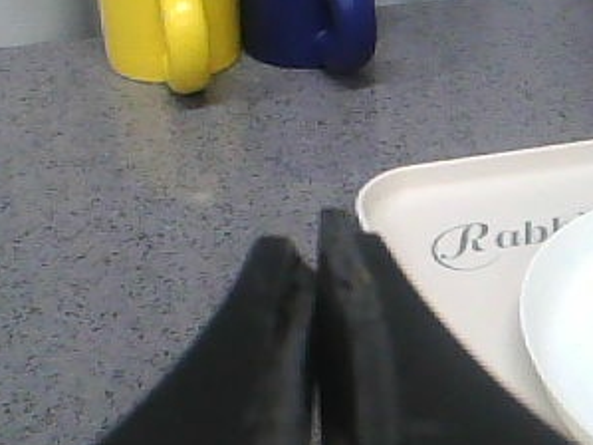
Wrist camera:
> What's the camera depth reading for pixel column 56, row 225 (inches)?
~18.6 inches
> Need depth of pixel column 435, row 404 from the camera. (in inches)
~3.2 inches
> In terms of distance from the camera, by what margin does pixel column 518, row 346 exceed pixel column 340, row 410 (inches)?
~11.1 inches
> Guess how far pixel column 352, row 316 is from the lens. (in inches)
~3.9 inches
